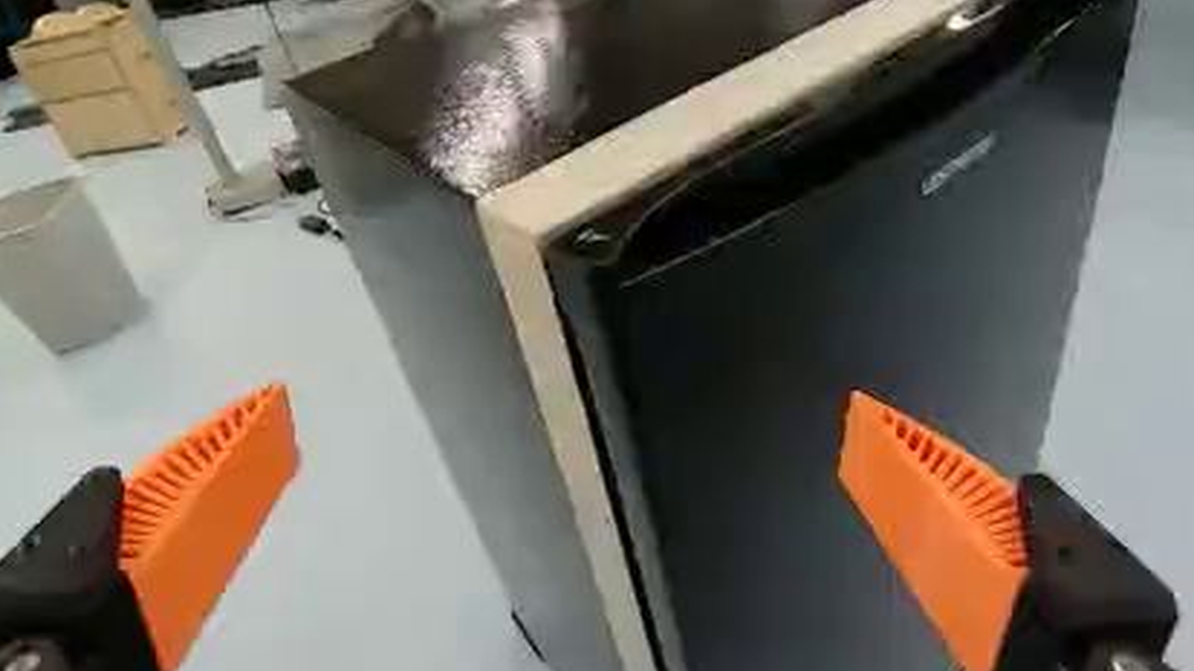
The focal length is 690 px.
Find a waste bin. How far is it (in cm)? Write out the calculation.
Position in the image: (44, 253)
Edges: (7, 194), (86, 345)
Span in pixels = √((86 − 7)² + (345 − 194)²) = 170 px
Physical span ≈ 42.3 cm
Distance = focal length × physical span ÷ span in pixels = 690 × 42.3 ÷ 170 = 171.7 cm
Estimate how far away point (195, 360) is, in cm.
167.0
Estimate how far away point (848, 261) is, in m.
0.341
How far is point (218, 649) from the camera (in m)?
1.014
